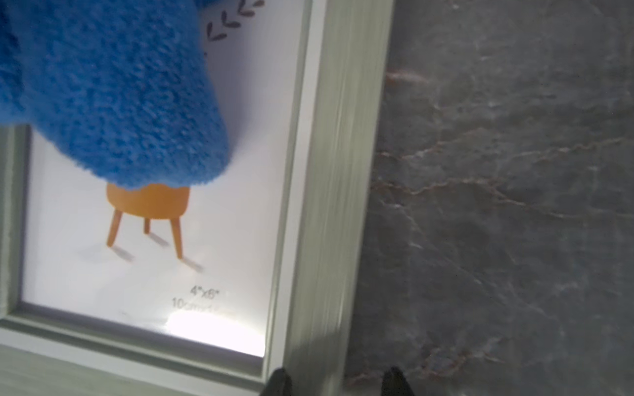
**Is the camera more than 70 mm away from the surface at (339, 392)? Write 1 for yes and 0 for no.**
1

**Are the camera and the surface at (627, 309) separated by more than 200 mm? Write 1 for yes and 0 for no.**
0

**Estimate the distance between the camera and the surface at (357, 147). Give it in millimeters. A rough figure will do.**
~98 mm

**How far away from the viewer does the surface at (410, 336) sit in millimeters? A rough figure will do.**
~108 mm

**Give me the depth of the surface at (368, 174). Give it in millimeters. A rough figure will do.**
~97 mm

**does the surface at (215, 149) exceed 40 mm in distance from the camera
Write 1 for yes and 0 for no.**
1

